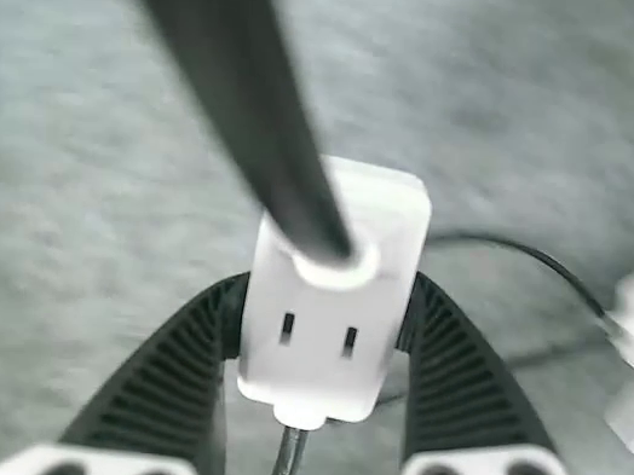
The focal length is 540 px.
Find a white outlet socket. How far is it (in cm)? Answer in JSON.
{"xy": [323, 348], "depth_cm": 11.6}
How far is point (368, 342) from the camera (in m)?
0.116
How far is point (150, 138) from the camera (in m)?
0.212
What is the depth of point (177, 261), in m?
0.225
